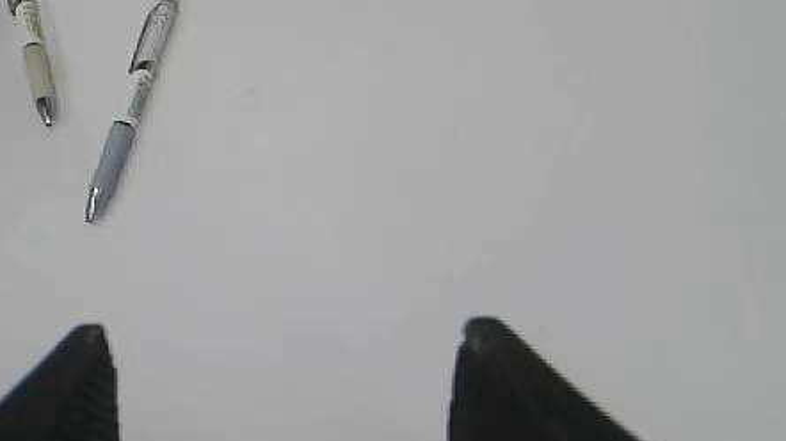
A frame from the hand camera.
**With respect to the gripper, is the pen seen at <159, 27> located on the left or on the right?**
left

**Ignoring left-right and up-down, how far ahead of the fingers along the tool axis is the pen seen at <159, 27>?**
37.0 centimeters

